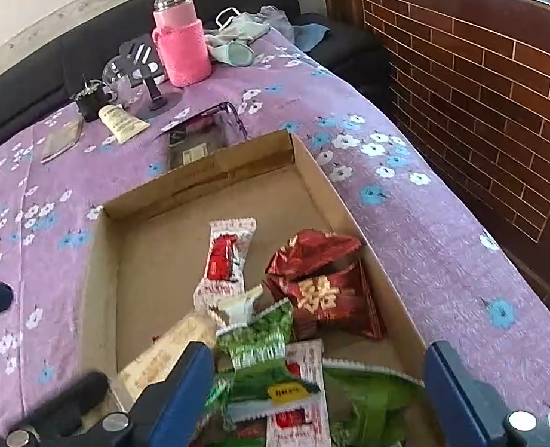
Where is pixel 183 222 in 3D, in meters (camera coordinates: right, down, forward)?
(-0.088, -0.002, 0.346)

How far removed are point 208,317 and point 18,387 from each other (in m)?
0.224

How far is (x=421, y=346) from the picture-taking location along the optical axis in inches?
6.74

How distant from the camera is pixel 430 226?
27.4cm

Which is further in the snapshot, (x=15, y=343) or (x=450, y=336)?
(x=15, y=343)

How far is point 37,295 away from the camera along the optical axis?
1.106 feet

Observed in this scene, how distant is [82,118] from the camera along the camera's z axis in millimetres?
642

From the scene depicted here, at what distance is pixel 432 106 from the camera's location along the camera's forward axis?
1036mm

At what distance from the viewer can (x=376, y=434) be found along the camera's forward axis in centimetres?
15.0

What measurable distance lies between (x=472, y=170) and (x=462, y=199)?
0.139 m

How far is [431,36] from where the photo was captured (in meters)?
0.883

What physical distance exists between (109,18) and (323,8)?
3.532 feet

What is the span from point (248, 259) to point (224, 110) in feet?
0.850

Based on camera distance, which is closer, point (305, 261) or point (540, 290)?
point (305, 261)

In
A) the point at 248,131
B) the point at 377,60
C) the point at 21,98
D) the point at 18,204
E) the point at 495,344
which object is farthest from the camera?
the point at 21,98

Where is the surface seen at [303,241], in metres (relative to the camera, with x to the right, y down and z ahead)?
(0.018, 0.012, 0.235)

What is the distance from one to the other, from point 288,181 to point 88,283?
0.668ft

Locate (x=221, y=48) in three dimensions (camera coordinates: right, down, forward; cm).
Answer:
(-9.7, -30.1, 57.7)

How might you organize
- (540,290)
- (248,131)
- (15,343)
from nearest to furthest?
1. (15,343)
2. (248,131)
3. (540,290)

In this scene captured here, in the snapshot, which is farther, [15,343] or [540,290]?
[540,290]

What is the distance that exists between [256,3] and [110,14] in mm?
669

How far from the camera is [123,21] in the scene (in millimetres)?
1357

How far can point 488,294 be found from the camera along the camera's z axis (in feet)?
0.727
